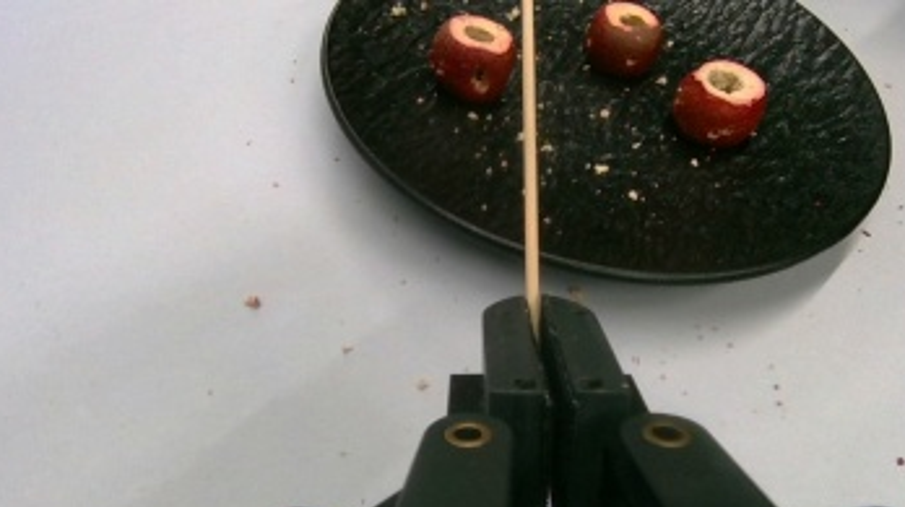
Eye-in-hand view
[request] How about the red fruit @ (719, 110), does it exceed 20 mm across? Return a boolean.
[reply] True
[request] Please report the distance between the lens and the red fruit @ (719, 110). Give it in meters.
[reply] Somewhere near 0.193 m.
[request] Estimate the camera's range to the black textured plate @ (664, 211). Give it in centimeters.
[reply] Close to 18.3 cm.
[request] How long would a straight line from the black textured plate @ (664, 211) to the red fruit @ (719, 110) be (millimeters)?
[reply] My estimate is 44 mm.
